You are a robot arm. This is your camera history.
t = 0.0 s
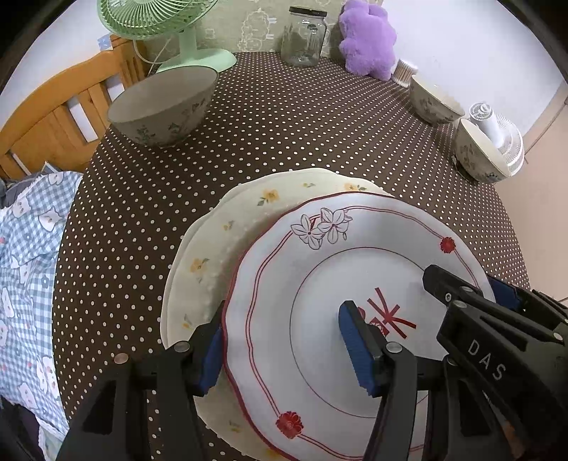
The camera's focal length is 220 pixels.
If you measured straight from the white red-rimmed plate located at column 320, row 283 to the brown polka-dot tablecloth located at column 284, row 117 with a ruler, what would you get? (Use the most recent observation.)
217 millimetres
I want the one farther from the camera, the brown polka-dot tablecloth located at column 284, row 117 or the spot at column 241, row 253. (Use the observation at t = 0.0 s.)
The brown polka-dot tablecloth located at column 284, row 117
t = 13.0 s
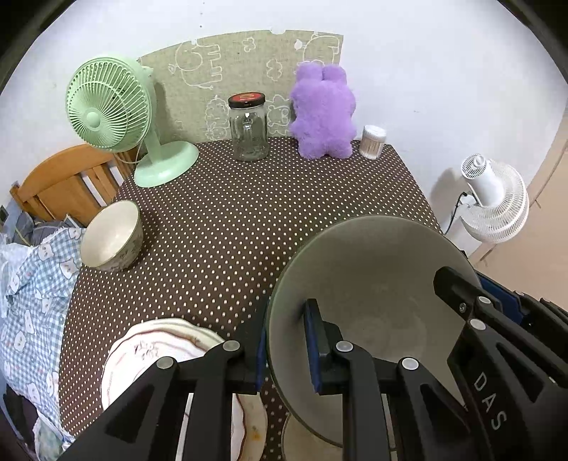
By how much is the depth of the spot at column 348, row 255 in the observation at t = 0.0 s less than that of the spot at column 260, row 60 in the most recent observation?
197 millimetres
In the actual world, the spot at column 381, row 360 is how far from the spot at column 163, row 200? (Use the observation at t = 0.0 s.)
205 millimetres
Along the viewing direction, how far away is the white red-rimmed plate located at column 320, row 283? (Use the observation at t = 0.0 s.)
133 millimetres
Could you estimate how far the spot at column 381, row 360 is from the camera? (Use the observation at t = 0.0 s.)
70 millimetres
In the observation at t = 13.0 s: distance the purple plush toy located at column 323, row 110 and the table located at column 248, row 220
261 millimetres
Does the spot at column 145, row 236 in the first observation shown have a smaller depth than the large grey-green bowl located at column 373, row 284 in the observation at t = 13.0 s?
No
